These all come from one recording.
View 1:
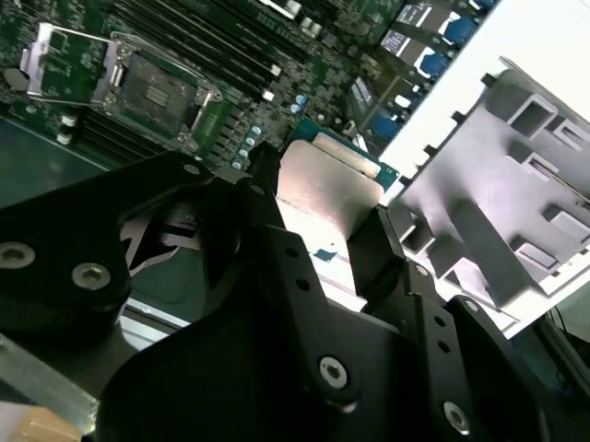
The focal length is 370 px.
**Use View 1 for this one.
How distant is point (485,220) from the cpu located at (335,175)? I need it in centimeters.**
27.4 cm

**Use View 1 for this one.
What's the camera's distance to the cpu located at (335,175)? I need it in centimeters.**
14.5 cm

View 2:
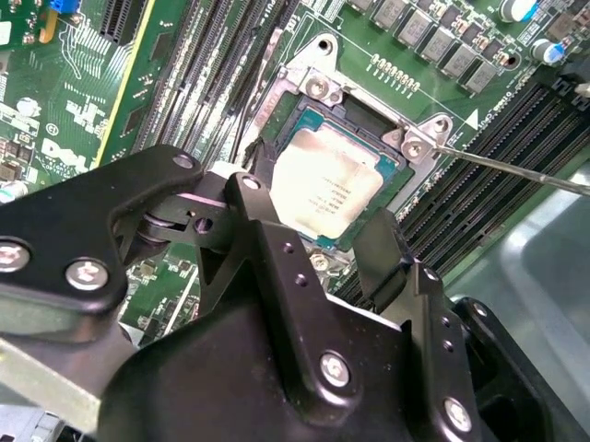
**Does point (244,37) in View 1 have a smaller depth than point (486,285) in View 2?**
No

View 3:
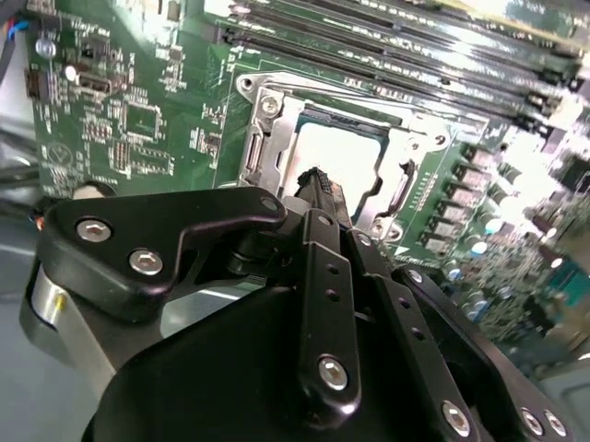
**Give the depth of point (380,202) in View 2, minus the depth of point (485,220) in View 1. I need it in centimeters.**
-19.1 cm

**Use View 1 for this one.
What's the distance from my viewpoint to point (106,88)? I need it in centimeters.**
32.0 cm

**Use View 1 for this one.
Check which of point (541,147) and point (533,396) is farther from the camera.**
Point (541,147)

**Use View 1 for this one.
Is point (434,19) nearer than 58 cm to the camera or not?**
Yes

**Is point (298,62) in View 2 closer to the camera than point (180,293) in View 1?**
Yes

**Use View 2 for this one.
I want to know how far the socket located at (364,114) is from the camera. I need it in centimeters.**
14.6 cm

